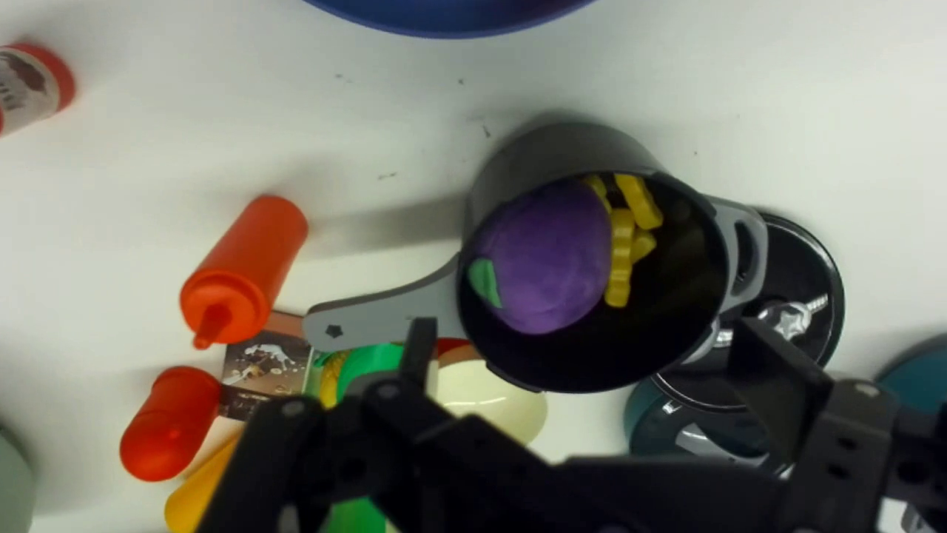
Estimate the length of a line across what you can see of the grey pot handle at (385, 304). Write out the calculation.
True size ~ 6.7 cm
Endpoints: (306, 314), (455, 297)
Size in pixels = sqrt((455 - 306)**2 + (314 - 297)**2) = 150 px
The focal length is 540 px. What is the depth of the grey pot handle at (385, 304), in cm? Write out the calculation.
Depth = focal length * true size / size in pixels = 540 * 6.7 / 150 = 24.1 cm
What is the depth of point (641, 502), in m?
0.086
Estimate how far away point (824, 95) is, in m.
0.276
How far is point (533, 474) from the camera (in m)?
0.085
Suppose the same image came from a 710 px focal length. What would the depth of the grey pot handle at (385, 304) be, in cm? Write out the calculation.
Depth = focal length * true size / size in pixels = 710 * 6.7 / 150 = 31.7 cm
